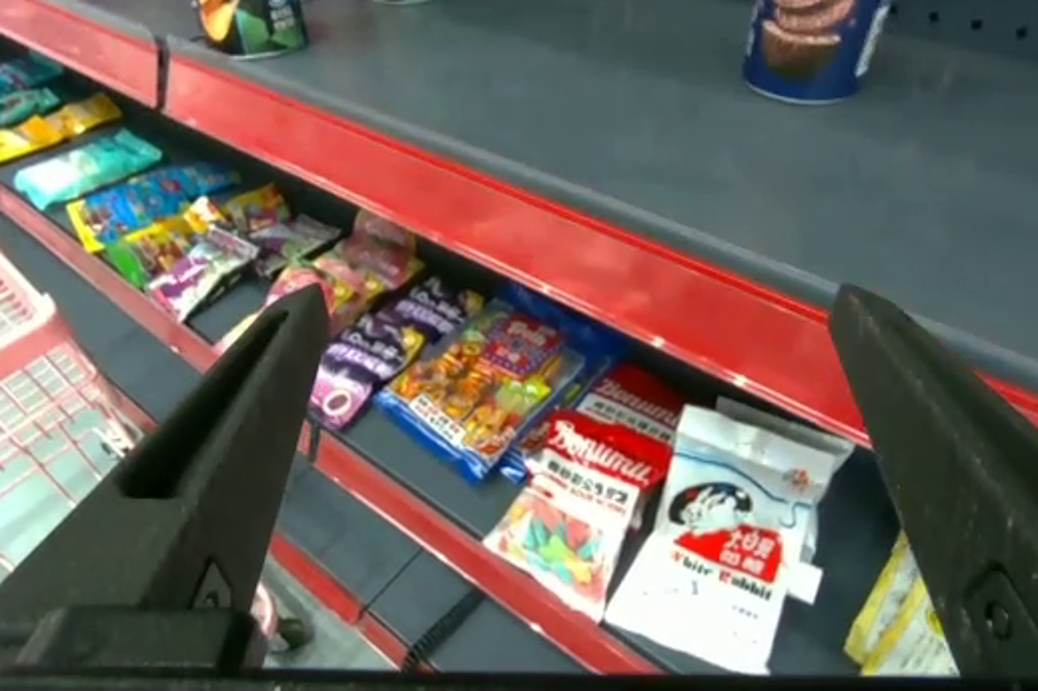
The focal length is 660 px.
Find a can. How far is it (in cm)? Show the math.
Location: (818, 17)
Opposite edges: (754, 13), (875, 43)
Apparent span = √((875 - 754)² + (43 - 13)²) = 125 px
True span ≈ 6.4 cm
Distance from the camera = focal length × true span / apparent span = 660 × 6.4 / 125 = 33.8 cm
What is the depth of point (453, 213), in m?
0.326
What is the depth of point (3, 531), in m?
1.151
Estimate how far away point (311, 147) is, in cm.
37.4
